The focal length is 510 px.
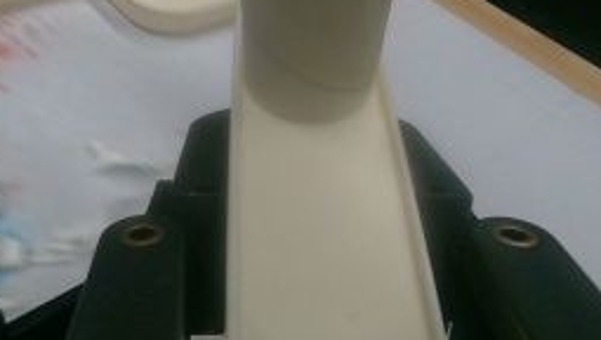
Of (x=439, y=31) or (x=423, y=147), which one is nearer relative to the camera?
(x=423, y=147)

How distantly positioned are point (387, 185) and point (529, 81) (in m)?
0.340

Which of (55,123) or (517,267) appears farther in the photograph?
(55,123)

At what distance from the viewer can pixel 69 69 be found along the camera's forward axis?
0.275 meters

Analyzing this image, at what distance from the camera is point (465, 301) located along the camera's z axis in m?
0.076

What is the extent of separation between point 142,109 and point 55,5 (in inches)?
4.36

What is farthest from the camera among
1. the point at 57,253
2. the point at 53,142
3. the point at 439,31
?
the point at 439,31

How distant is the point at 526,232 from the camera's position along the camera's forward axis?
0.250 feet

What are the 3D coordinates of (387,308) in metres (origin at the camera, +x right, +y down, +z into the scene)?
(0.011, 0.018, 0.071)

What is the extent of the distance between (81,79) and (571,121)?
315 millimetres

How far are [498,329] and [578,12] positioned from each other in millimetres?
1883

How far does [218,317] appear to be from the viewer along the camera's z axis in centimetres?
7.5

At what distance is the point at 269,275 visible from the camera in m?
0.073

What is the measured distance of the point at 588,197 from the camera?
30.9 centimetres

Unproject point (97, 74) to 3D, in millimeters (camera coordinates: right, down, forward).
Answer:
(-114, -54, 277)

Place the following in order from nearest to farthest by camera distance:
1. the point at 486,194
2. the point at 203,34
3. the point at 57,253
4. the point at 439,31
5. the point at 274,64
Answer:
the point at 274,64
the point at 57,253
the point at 486,194
the point at 203,34
the point at 439,31

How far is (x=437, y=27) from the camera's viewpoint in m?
0.407

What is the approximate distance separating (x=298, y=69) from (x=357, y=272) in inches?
1.47

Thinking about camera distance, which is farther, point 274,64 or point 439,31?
point 439,31

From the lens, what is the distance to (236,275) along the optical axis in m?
0.072

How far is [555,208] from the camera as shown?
0.295 m

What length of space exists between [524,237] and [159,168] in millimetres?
196

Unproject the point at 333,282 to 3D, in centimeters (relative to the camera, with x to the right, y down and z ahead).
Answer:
(0.4, 1.5, 7.3)
